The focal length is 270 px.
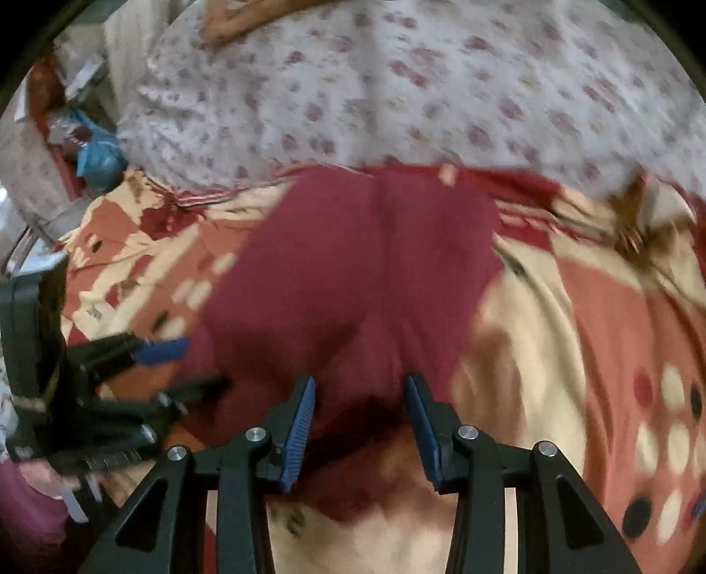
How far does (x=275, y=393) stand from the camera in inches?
5.43

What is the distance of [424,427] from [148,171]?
2.581 ft

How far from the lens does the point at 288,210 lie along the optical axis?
21.1 cm

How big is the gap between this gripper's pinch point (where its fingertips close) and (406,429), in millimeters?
43

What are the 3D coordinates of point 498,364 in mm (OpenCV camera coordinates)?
(95, 34, 161)

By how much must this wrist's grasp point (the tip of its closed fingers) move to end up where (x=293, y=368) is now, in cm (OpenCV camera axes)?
(-3.4, -0.7, 0.9)

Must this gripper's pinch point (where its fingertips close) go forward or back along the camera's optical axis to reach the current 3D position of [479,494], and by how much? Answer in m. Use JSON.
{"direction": "back", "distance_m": 0.081}

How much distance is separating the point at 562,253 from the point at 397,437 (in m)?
0.238

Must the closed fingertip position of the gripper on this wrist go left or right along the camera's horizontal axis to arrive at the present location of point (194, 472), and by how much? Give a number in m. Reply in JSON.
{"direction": "left", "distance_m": 0.047}

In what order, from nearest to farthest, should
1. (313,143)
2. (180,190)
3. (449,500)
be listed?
(449,500) → (313,143) → (180,190)

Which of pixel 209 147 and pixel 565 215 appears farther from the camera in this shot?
pixel 209 147

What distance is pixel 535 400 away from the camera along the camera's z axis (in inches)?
5.50

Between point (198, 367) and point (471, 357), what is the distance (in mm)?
187

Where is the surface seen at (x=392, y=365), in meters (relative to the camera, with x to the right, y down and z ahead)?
(0.017, 0.024, 0.122)

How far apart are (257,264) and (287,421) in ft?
0.438

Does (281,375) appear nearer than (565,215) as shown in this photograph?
Yes

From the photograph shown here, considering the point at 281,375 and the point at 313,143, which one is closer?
the point at 281,375

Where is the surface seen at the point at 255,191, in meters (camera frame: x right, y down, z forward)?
(-0.155, -0.186, 0.369)

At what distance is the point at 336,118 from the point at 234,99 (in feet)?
0.726

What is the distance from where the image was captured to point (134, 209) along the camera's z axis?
0.425 metres

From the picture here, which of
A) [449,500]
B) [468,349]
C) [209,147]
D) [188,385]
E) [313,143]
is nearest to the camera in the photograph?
[449,500]

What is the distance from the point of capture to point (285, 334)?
14.7cm

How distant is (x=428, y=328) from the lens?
13.0 centimetres

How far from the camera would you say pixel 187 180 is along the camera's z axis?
1.427ft

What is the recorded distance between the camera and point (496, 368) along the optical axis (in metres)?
0.159

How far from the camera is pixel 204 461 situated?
62mm

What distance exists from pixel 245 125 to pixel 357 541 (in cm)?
52.2
